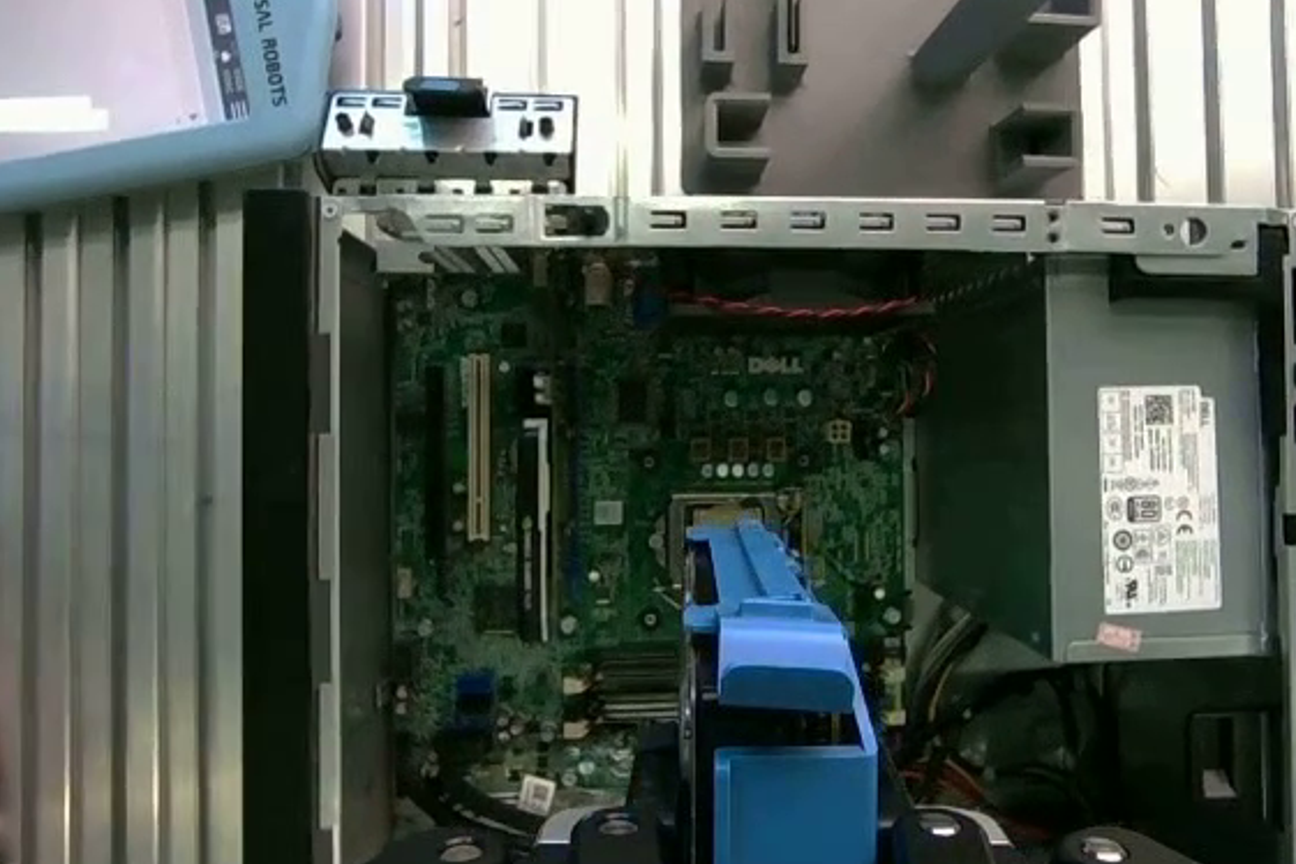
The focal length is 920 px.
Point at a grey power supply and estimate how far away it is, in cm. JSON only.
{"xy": [1130, 486], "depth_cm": 31.1}
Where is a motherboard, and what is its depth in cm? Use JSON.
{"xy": [645, 477], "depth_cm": 43.5}
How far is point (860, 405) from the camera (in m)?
0.45
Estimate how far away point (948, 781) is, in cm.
40.9
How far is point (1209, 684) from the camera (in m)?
0.33
